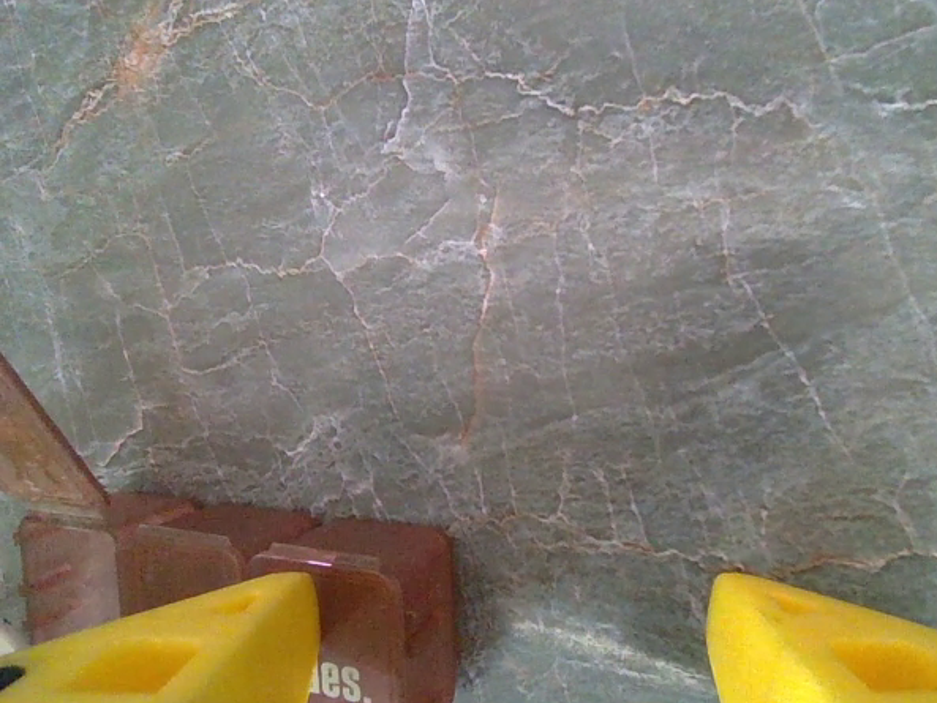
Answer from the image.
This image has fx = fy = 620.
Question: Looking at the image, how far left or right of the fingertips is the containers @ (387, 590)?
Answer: Left 0.7 in

